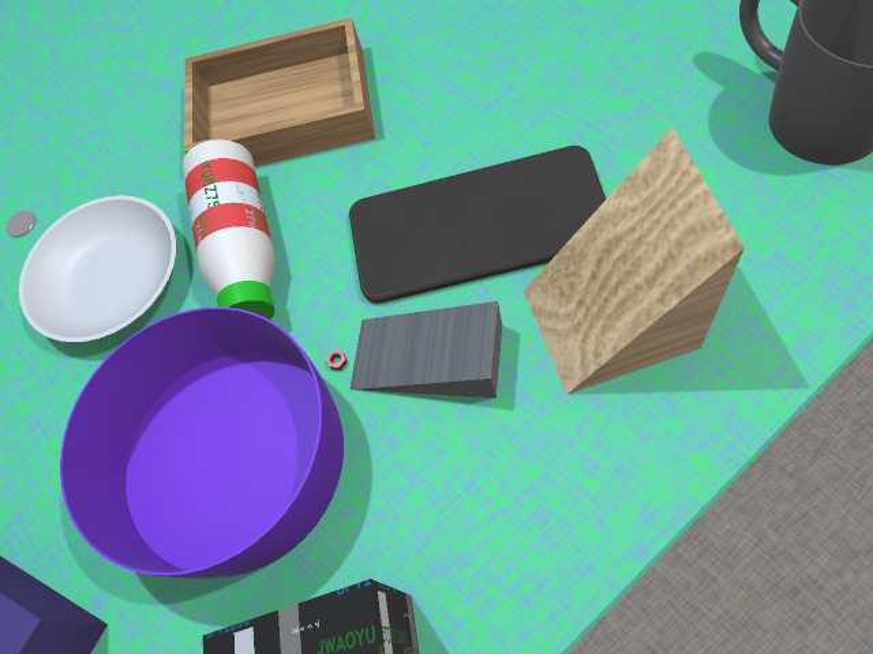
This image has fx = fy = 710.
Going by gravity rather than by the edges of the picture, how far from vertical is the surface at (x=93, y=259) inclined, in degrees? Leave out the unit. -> 89
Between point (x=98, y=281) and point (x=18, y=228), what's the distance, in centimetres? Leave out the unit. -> 8.5
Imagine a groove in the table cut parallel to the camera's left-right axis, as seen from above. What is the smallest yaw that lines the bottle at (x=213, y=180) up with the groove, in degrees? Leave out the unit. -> 73
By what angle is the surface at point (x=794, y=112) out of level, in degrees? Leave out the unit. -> 86
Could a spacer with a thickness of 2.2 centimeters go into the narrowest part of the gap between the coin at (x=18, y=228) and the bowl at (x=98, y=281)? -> Yes.
